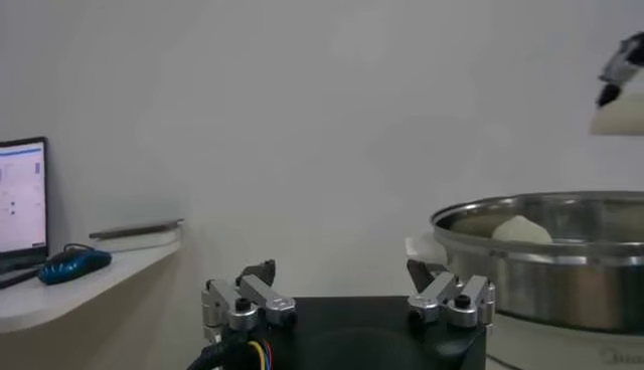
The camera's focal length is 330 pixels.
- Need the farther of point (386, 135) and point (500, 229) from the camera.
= point (386, 135)
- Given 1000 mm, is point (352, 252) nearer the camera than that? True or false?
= True
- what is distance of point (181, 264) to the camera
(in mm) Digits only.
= 663
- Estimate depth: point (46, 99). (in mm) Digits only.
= 631
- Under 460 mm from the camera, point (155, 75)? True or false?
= False
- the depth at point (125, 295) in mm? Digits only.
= 664
